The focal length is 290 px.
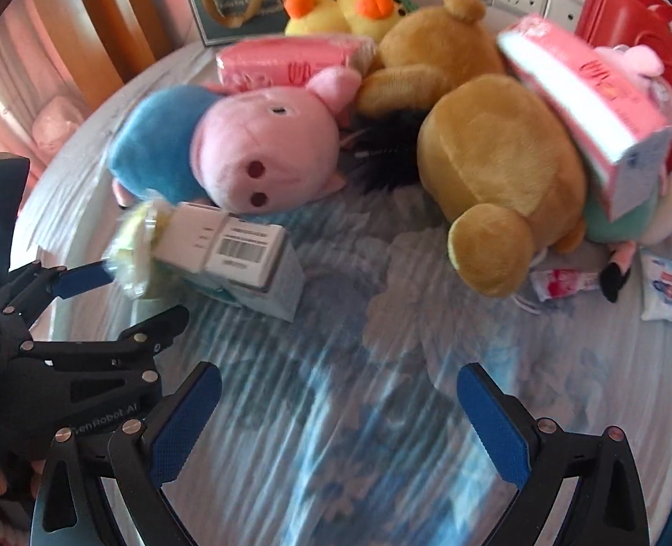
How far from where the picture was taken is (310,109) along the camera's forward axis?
0.14m

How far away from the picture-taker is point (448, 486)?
11.8 cm

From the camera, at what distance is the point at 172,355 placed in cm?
16.1

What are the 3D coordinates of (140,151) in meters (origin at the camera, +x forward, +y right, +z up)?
(0.139, -0.124, 0.078)

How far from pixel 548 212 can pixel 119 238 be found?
203mm

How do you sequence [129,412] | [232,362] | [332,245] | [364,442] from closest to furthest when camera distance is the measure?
[129,412] → [364,442] → [232,362] → [332,245]

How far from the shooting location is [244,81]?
0.18 metres

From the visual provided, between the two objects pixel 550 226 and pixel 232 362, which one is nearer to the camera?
pixel 550 226

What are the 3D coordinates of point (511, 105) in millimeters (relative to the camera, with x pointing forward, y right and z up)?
(96, 80, 77)

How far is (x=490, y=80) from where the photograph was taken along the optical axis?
105 millimetres

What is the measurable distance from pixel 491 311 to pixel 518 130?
107 mm

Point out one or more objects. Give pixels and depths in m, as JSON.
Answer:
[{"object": "table", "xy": [391, 359], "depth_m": 0.152}]

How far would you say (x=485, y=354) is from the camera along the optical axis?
146mm

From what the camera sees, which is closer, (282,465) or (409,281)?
(282,465)

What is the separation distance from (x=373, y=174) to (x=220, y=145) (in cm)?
11.8

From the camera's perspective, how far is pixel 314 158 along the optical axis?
0.13 metres

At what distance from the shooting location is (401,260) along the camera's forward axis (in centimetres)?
17.5

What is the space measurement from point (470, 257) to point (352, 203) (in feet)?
0.35
